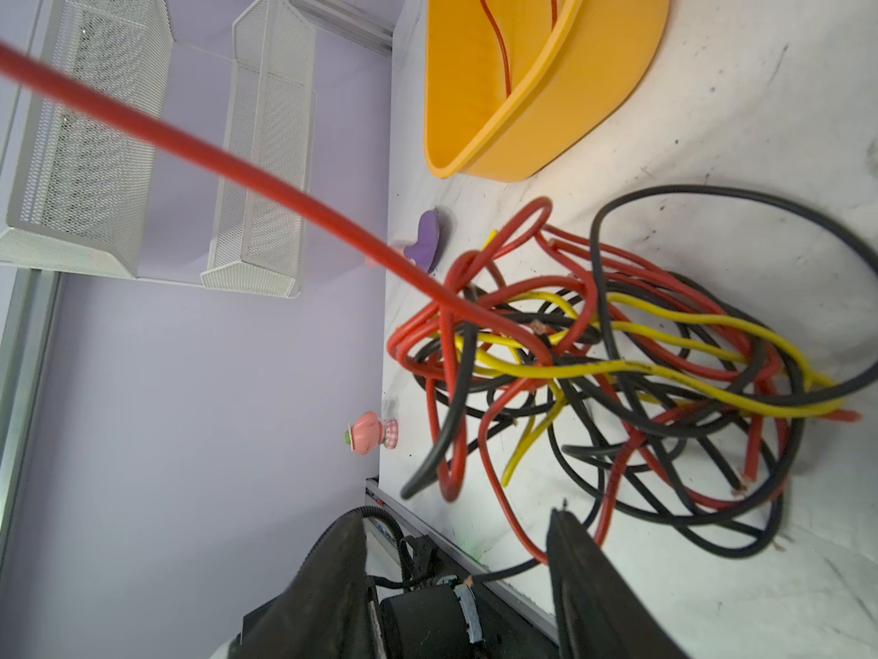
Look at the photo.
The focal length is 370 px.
The gap between the jaw tips and the yellow bin at (577,65) is about 18 cm.
